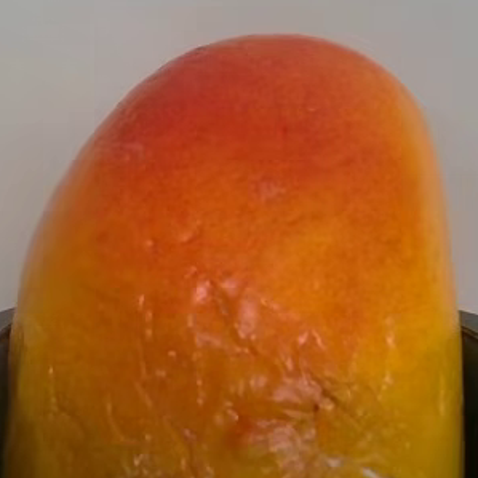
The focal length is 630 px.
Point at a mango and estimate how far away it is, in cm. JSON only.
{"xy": [234, 440], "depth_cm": 6.0}
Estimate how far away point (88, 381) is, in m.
0.064
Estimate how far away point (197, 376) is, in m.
0.062
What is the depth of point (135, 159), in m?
0.070
